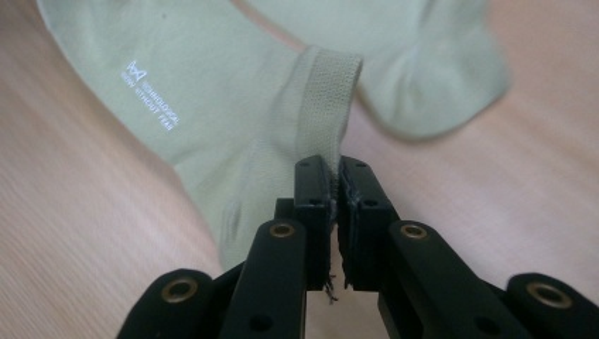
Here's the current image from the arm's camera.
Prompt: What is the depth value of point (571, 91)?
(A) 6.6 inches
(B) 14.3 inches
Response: A

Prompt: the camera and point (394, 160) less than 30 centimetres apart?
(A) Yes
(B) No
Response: A

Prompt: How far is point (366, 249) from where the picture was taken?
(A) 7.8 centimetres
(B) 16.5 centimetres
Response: A

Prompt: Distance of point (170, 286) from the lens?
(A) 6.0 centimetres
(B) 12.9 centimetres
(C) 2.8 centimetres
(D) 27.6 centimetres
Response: A

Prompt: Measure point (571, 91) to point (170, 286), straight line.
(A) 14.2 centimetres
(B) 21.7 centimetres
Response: B

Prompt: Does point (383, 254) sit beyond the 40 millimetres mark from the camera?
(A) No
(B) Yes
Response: B

